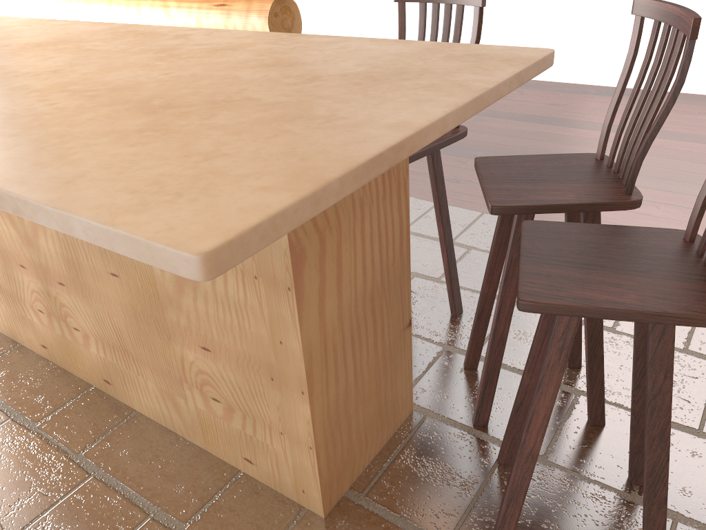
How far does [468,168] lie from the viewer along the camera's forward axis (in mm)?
4222

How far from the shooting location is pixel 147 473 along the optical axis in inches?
80.5

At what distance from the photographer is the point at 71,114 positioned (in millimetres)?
1259

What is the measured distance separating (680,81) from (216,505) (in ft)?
5.82

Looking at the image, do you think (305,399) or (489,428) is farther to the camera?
(489,428)

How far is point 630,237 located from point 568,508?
864mm

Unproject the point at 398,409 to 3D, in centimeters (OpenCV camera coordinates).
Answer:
(16, 50, 211)

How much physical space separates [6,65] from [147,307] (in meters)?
0.81

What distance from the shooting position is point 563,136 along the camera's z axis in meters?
4.66

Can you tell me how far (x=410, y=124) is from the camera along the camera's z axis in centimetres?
106

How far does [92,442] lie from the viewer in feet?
7.18

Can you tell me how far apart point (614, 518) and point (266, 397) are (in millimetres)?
1076

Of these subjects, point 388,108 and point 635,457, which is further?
point 635,457

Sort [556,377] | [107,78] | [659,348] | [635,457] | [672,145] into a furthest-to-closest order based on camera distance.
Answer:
1. [672,145]
2. [635,457]
3. [107,78]
4. [556,377]
5. [659,348]

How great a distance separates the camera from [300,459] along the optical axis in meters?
1.78

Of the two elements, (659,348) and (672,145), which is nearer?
(659,348)

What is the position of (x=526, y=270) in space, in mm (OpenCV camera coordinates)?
(392, 13, 1383)

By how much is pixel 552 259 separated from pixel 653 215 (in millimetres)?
2373

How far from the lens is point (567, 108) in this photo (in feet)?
17.2

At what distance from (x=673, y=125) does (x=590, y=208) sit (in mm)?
3652

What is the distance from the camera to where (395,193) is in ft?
5.67

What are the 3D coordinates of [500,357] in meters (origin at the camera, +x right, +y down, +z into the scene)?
(0.49, 0.30, 2.01)

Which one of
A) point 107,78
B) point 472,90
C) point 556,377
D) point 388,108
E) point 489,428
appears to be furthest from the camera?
point 489,428
